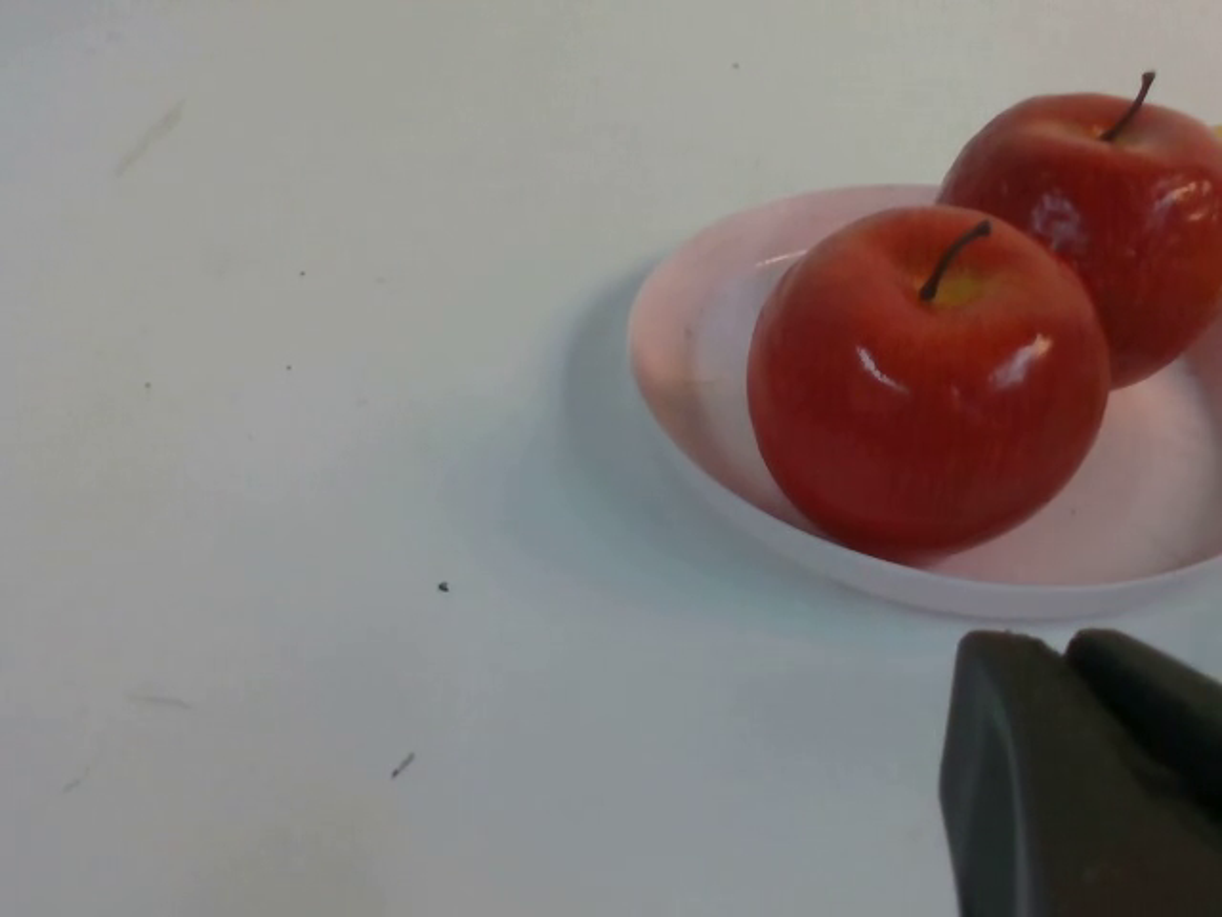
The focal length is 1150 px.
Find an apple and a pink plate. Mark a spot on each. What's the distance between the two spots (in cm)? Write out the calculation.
Apple: pixel (927, 362), depth: about 23.5 cm
Pink plate: pixel (1131, 535), depth: about 29.1 cm
Offset across the image: about 7.6 cm
Depth offset = 29.1 - 23.5 = 5.6 cm
Straight-line distance = sqrt(offset across the image^2 + depth offset^2) = sqrt(7.6^2 + 5.6^2) = 9.4 cm
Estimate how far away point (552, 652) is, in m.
0.263
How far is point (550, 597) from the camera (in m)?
0.275
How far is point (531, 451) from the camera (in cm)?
31.4
